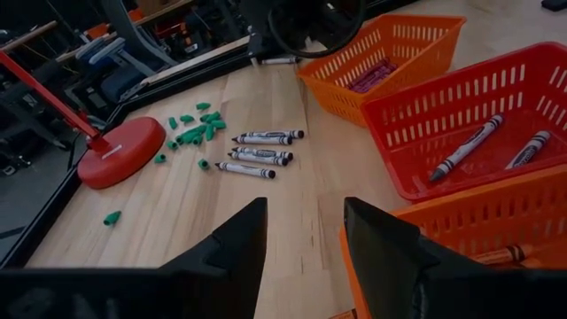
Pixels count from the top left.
required lateral move for the silvery grey crayon located at 481,134:
right
